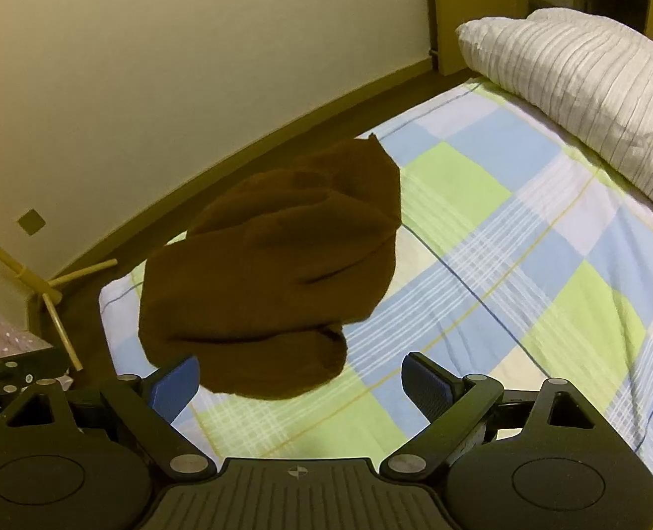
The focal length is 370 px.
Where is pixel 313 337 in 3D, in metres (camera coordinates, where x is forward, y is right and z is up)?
(0.374, -0.013, -0.074)

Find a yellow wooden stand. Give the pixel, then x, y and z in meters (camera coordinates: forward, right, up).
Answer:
(45, 292), at (1.027, -0.992, -0.096)

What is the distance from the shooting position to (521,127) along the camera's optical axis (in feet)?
1.70

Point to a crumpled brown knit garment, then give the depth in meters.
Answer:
(279,272), 0.392 meters

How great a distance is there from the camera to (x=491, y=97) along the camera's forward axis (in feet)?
1.85

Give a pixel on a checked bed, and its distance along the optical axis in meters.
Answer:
(517,242), 0.421 meters

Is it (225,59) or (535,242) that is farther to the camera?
(225,59)

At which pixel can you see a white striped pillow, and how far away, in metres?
[592, 89], 0.409 metres

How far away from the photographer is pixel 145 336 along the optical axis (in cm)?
40.1

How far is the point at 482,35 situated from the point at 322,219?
1.583 ft

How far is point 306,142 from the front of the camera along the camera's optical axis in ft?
4.60

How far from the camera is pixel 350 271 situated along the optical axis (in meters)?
0.40

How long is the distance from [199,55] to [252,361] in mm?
1060

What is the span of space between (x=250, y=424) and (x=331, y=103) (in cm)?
136.1

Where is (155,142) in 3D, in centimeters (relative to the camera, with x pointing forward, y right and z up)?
(112.6, -58.5, 43.0)

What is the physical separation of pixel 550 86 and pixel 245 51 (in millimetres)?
988

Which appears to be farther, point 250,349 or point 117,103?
point 117,103

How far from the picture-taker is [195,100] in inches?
43.63

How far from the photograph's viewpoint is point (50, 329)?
3.700 feet

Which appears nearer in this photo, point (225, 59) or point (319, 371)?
point (319, 371)

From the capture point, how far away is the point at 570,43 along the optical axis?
44.2 cm
